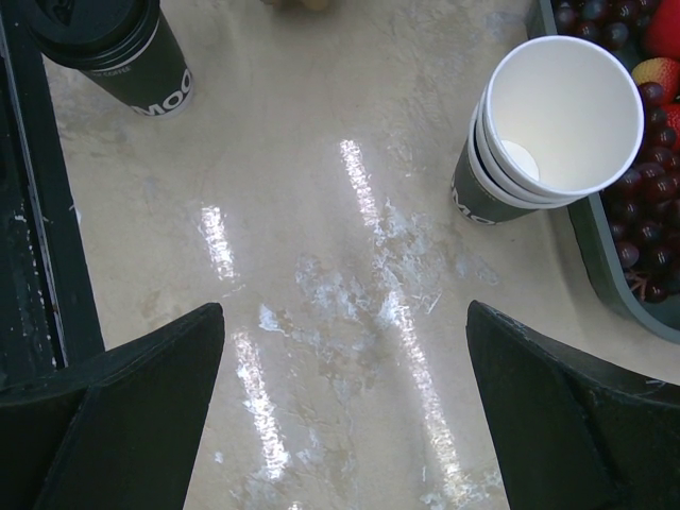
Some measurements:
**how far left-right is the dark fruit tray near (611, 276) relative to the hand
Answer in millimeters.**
right: 187

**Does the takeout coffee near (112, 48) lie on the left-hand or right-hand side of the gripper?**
left

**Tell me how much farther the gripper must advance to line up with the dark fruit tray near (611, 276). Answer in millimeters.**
97

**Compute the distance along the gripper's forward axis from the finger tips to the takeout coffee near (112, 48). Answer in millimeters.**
202

